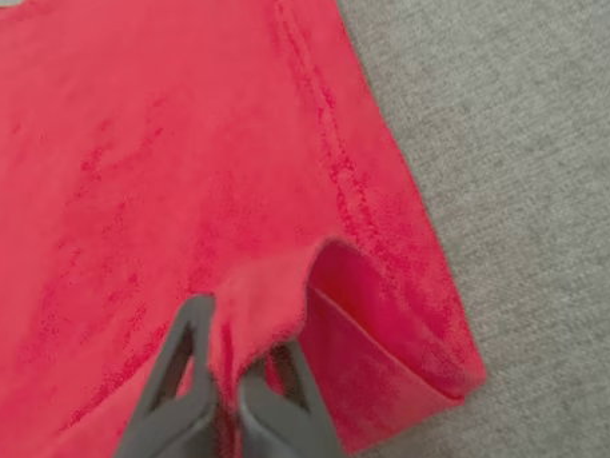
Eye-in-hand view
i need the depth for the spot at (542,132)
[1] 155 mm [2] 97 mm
[1]
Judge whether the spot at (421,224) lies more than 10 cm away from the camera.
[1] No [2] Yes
[2]
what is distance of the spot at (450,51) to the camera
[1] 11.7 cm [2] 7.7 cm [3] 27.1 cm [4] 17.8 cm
[4]
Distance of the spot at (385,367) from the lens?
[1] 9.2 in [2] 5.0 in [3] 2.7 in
[2]
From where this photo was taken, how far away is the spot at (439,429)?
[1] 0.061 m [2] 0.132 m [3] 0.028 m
[2]
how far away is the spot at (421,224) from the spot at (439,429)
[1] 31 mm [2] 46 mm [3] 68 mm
[2]
